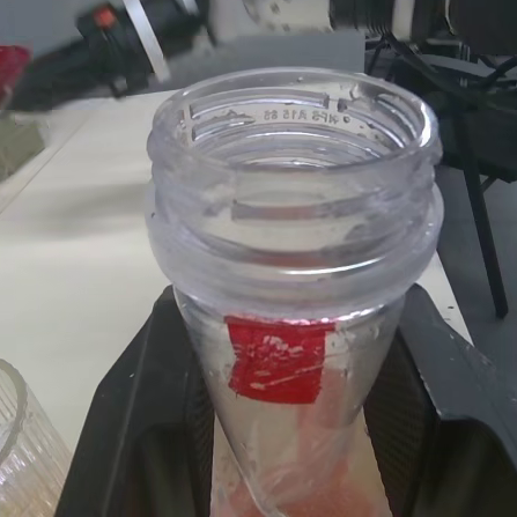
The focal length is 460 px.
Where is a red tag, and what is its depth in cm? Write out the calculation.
Position in the image: (279, 363)
Endpoints: (236, 358), (323, 365)
Apparent span = √((323 − 236)² + (365 − 358)²) = 87 px
Real span ≈ 1.1 cm
Distance from the camera = focal length × real span / apparent span = 460 × 1.1 / 87 = 5.8 cm
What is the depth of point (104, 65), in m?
0.323
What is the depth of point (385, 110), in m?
0.066
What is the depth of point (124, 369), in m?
0.064
